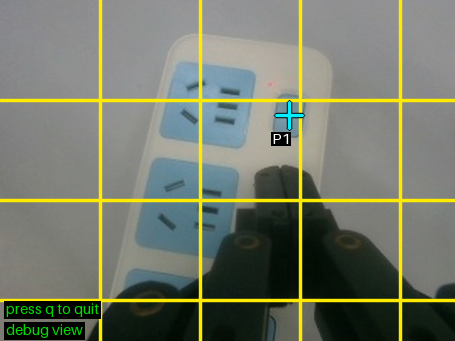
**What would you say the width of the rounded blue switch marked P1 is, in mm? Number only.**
12

